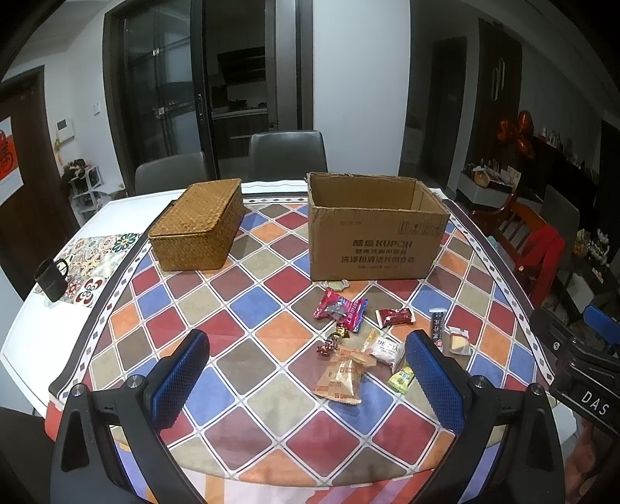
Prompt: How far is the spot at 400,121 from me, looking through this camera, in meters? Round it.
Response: approximately 1.25 m

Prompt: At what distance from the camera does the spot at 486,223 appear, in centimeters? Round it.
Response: approximately 77 cm

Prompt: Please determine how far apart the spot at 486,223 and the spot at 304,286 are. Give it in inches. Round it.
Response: approximately 33 in

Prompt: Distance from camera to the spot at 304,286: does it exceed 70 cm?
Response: no

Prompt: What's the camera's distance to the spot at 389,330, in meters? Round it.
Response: approximately 0.35 m

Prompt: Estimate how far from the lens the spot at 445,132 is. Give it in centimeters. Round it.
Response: approximately 238 cm

